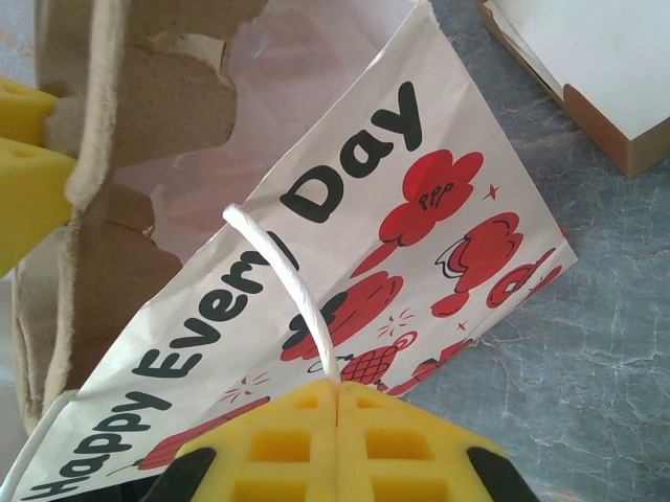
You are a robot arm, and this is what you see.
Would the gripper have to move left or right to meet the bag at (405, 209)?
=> Right
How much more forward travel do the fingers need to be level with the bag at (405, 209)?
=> 0.047m
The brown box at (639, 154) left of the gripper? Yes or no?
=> No
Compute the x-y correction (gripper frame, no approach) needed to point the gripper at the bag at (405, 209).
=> 0.019m to the right, 0.029m up
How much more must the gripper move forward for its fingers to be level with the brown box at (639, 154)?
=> 0.180m
